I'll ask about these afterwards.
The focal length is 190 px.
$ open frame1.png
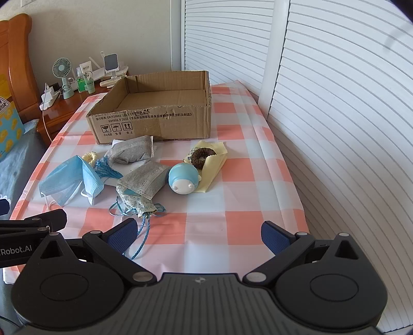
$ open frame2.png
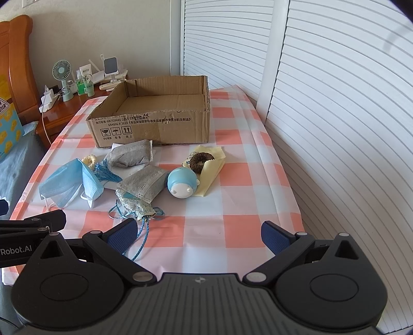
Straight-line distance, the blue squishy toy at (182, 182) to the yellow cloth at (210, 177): 58 mm.
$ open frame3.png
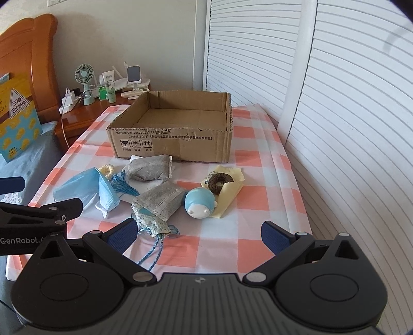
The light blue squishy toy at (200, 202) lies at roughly 280 mm from the camera.
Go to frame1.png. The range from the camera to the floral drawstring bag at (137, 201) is 264 mm.
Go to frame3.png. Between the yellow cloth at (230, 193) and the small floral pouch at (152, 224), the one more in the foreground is the small floral pouch.
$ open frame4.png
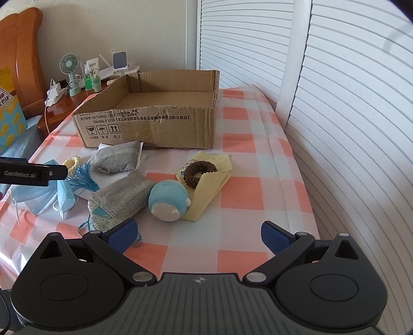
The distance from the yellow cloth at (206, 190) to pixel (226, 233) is 59 mm.
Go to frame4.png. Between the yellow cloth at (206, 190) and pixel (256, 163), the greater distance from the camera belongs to pixel (256, 163).
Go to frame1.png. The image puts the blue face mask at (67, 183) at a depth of 284 mm.
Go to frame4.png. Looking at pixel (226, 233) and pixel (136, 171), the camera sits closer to pixel (226, 233).
